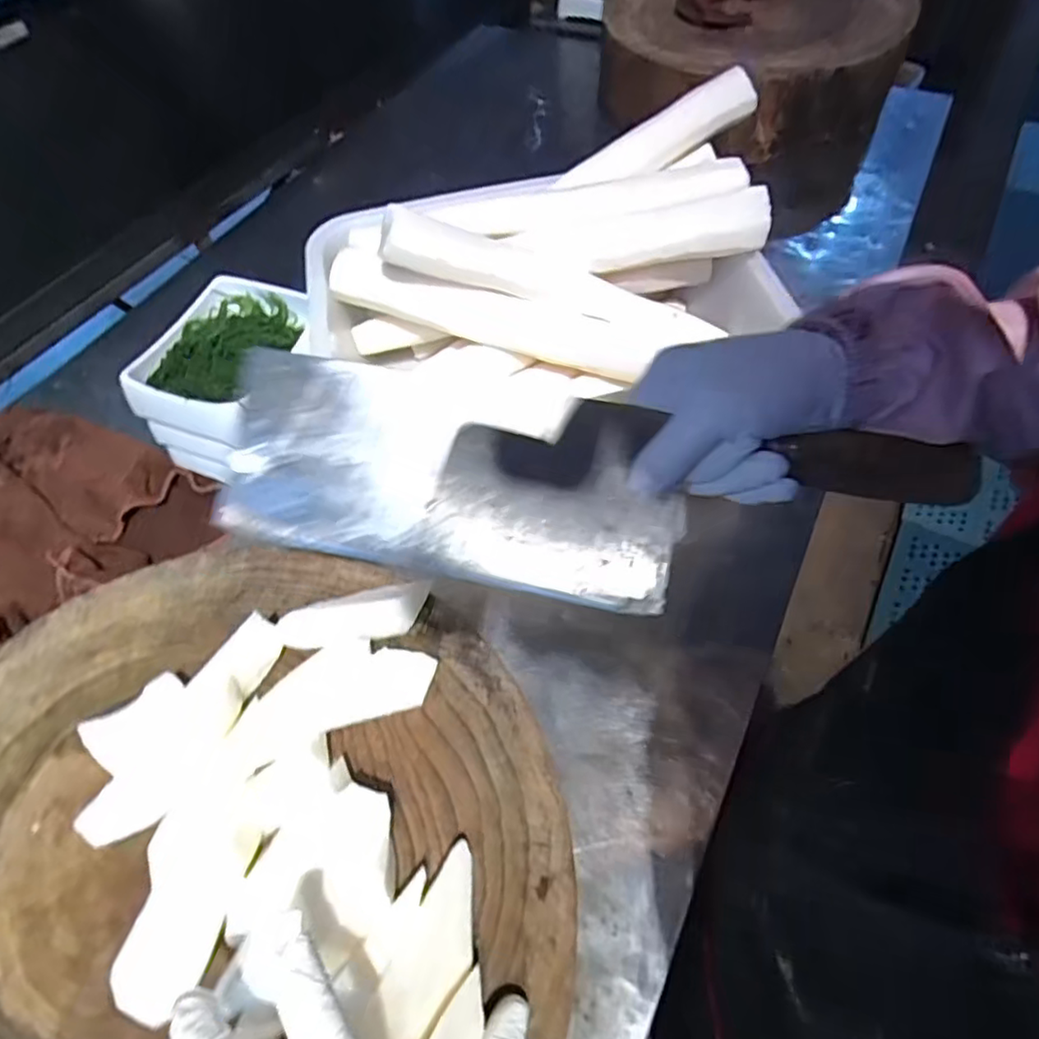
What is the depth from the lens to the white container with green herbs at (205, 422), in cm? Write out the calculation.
Edge pixels: (289, 289), (176, 465)
True span across the line of sight ~ 19.3 cm
Apparent span = sqrt((289 - 176)**2 + (465 - 289)**2) = 209 px
Focal length ~ 630 px
Distance from the camera = focal length * true span / apparent span = 630 * 19.3 / 209 = 58.2 cm
